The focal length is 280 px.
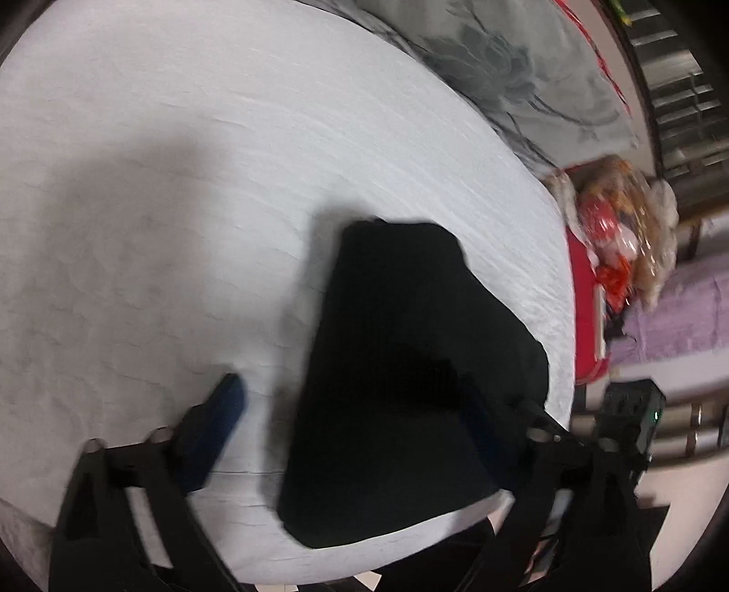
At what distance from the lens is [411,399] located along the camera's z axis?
0.13m

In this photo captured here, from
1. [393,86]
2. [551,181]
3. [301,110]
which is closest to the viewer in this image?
[301,110]

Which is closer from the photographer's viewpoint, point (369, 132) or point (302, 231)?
point (302, 231)

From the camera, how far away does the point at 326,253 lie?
0.14 metres

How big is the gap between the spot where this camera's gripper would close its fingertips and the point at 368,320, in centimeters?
2.6

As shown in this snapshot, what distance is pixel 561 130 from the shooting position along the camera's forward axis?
0.958 feet

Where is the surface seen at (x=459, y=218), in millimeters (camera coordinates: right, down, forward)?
(93, -70, 222)

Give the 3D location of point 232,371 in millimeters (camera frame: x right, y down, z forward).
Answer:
(-51, 31, 110)

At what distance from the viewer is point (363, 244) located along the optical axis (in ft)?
0.45

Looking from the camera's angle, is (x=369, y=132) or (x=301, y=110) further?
(x=369, y=132)

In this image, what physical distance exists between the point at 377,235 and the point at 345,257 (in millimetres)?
20

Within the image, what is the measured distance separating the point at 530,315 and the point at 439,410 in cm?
22.4

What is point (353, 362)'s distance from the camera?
12.7cm

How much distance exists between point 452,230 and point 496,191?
0.13 metres

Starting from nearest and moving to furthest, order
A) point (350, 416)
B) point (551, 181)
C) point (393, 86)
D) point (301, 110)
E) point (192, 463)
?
point (192, 463) < point (350, 416) < point (301, 110) < point (393, 86) < point (551, 181)

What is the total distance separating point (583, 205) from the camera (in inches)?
24.84

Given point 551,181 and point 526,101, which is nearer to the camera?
point 526,101

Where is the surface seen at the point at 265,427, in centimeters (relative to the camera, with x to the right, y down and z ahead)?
(-4.0, 5.9, 11.7)

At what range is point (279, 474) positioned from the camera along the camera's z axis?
11.8 centimetres

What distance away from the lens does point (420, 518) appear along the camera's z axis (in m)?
0.13

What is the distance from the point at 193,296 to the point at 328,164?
4.21 inches

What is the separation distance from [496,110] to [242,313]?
460mm

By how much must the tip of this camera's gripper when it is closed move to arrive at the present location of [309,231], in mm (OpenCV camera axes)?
(-21, -70, 9)

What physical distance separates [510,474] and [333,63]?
283mm

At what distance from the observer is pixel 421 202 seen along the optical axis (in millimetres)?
195

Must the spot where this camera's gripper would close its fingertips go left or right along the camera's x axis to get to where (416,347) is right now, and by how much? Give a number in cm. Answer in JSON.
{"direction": "right", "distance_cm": 3.3}

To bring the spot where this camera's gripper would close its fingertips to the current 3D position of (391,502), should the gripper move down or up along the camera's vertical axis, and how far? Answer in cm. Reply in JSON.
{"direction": "down", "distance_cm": 7.7}
